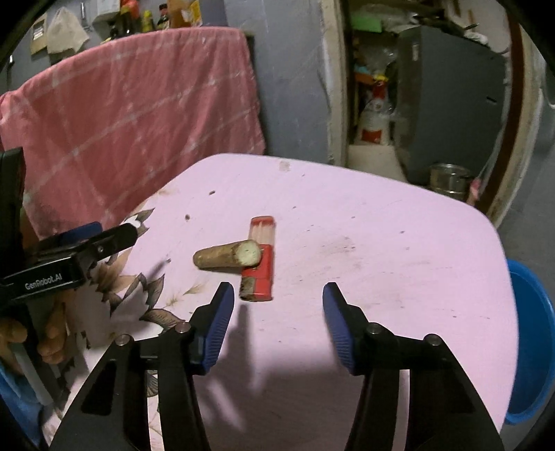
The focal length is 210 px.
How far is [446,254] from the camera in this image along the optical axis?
14.5 centimetres

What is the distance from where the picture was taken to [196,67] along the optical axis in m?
0.304

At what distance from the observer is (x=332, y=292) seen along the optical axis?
0.345ft

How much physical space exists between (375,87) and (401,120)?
1.147 ft

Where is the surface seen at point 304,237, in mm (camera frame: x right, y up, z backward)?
(25, -6, -182)

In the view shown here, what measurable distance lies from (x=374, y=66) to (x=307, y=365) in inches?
72.65

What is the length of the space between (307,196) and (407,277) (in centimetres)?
12.9

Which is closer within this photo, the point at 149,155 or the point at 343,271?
the point at 343,271

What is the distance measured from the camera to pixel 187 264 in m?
0.175

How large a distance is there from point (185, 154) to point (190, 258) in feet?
0.847

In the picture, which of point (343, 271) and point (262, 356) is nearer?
point (262, 356)

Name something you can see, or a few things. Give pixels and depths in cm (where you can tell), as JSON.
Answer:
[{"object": "pink flowered table", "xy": [381, 264], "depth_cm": 15.2}, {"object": "blue bucket", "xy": [530, 343]}, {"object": "grey cabinet", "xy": [447, 93]}, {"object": "metal pot", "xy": [449, 180], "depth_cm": 65.8}, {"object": "short brown stick", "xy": [227, 256], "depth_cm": 15.3}]

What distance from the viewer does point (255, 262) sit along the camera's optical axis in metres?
0.154

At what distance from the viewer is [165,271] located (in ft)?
0.562

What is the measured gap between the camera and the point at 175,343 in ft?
0.210

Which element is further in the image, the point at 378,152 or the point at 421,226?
the point at 378,152

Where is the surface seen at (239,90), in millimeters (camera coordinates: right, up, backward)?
(-89, 353, -446)

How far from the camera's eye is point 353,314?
85 mm
